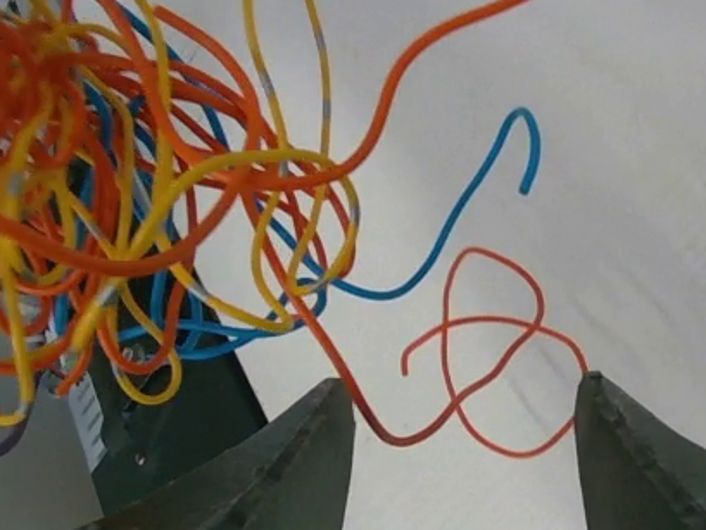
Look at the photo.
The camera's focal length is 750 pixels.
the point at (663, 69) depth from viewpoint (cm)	24.9
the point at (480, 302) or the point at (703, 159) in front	point at (703, 159)
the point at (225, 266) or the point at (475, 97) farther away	point at (225, 266)
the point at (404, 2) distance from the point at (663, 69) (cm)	13.4
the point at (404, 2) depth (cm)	34.0
